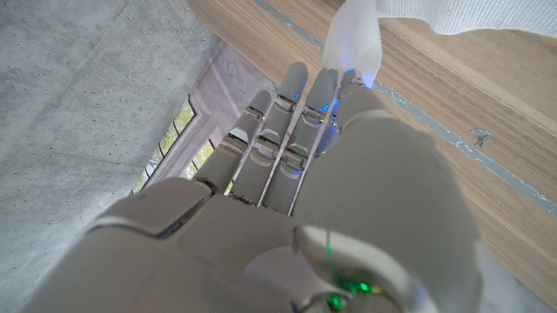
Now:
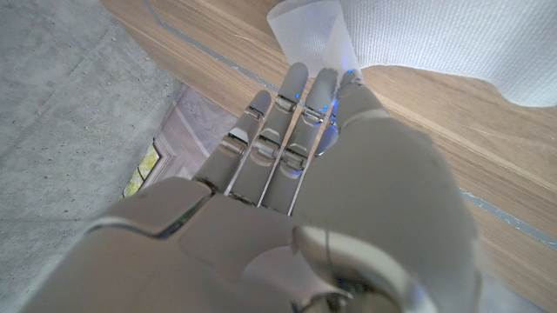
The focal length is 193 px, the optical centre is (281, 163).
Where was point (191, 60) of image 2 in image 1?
[237, 12]
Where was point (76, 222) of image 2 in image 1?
[118, 165]
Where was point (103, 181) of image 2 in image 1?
[141, 131]
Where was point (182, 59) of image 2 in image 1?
[226, 11]
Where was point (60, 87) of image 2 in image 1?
[107, 32]
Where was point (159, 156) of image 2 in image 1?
[194, 114]
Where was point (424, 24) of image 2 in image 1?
out of view
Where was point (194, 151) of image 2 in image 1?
[228, 113]
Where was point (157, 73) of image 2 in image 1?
[196, 26]
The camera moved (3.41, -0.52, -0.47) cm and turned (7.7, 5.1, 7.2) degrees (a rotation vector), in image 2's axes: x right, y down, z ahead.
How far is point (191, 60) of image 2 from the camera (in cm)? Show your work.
In image 1: (237, 12)
Lens distortion: small, but non-square pixels can throw off triangulation
Depth: about 37.8 cm
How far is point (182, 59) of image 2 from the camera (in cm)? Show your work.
In image 1: (226, 11)
Lens distortion: small, but non-square pixels can throw off triangulation
Depth: about 40.7 cm
